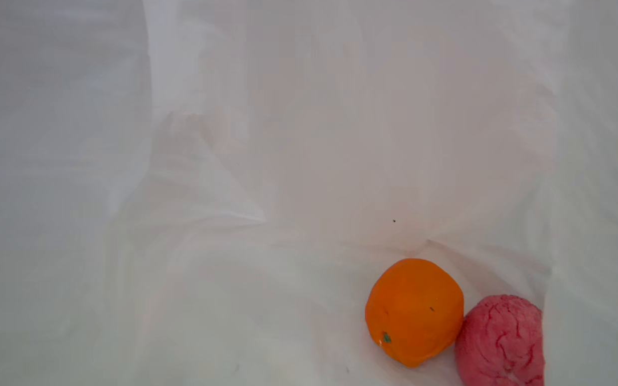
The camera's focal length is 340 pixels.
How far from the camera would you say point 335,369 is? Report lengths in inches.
9.7 inches
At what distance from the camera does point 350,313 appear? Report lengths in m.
0.294 metres
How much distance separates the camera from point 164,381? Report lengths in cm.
23.8 centimetres
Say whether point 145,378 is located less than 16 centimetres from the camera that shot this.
No
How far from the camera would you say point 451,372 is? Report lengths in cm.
24.5 centimetres
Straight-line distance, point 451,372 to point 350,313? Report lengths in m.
0.093 metres
